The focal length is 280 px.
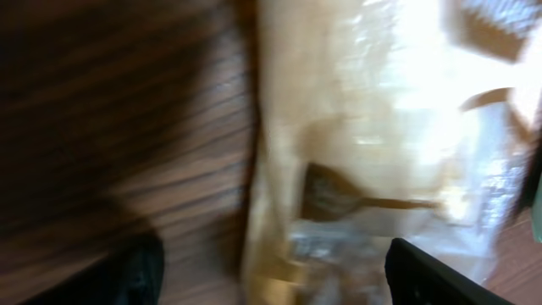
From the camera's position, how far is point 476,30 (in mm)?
97

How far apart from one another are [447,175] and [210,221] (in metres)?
0.109

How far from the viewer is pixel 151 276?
91mm

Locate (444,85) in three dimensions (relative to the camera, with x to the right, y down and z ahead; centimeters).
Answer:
(6.5, -2.6, 10.4)

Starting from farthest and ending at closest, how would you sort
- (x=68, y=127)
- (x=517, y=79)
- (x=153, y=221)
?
(x=517, y=79)
(x=153, y=221)
(x=68, y=127)

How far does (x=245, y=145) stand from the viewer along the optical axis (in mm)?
92

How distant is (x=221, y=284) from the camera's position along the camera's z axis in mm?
116

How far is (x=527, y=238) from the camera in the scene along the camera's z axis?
190 millimetres

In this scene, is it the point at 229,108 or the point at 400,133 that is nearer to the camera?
the point at 229,108

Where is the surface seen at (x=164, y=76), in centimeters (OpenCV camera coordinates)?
(-2.9, -2.1, 7.5)

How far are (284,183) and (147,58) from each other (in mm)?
58

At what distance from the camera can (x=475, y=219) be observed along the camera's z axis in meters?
0.155

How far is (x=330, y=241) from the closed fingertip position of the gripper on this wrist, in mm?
33

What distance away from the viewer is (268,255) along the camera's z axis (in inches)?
4.43

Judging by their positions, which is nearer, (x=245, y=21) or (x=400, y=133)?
(x=245, y=21)

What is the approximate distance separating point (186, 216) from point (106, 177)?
29 millimetres

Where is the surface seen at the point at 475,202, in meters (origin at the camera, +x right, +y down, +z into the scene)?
(0.110, 0.026, 0.147)

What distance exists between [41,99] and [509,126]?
0.181 meters

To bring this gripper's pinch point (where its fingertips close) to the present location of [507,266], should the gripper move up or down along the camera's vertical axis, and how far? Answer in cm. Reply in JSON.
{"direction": "down", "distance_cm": 4.9}

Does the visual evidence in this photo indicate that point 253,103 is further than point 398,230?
No

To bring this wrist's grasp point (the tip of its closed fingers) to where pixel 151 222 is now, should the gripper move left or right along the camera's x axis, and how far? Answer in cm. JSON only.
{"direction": "left", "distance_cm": 4.0}

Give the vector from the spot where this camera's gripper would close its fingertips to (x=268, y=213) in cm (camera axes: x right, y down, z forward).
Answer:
(0.0, -1.1, 0.9)

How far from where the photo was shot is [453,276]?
0.221 ft

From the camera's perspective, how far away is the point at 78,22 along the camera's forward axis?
0.210 ft

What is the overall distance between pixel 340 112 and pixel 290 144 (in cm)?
2.0

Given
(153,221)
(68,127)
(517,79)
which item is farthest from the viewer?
(517,79)

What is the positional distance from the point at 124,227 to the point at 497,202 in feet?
0.623
